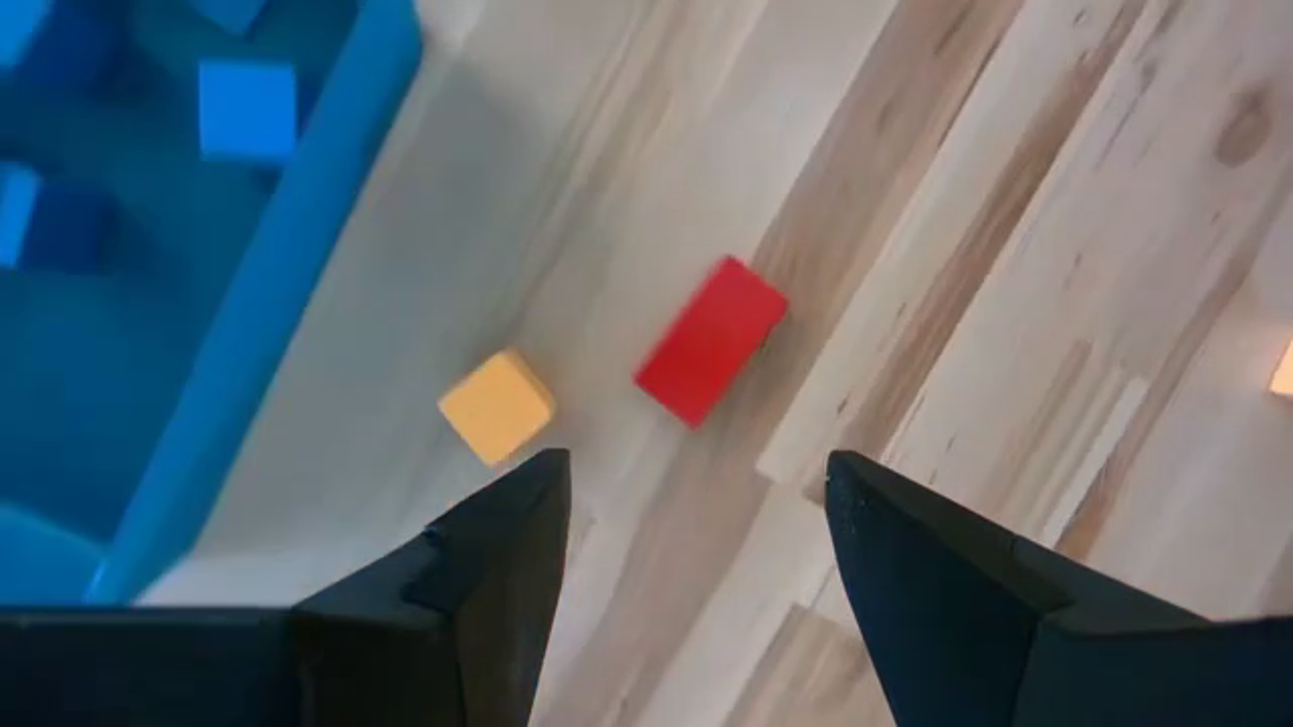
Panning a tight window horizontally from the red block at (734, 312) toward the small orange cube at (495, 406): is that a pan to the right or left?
Left
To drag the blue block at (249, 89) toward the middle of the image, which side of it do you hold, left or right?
Right
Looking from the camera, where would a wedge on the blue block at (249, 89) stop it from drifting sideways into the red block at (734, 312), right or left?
Right
